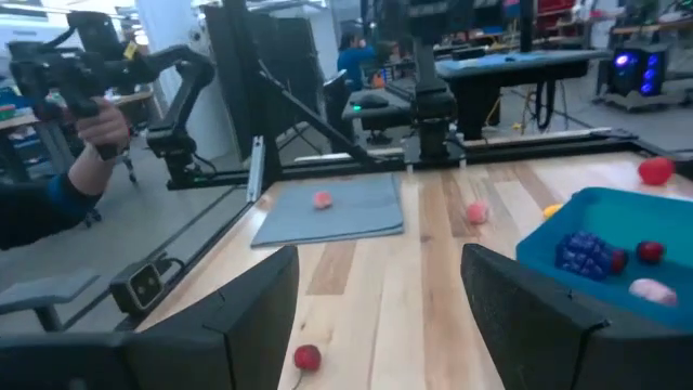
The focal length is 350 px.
With y growing downward, would a filter keeping objects whose y is greater than the y of the red cherry near <306, 355> keep the dark red fruit near <651, 249>? Answer: No.
After a horizontal flip of the picture, which one should I tell a viewer is the rightmost, the red cherry near <306, 355> or the dark red fruit near <651, 249>? Answer: The red cherry.
If you trim the photo inward from its right edge, which gets cut off first, the dark red fruit near <651, 249> or the red cherry near <306, 355>? Answer: The dark red fruit.
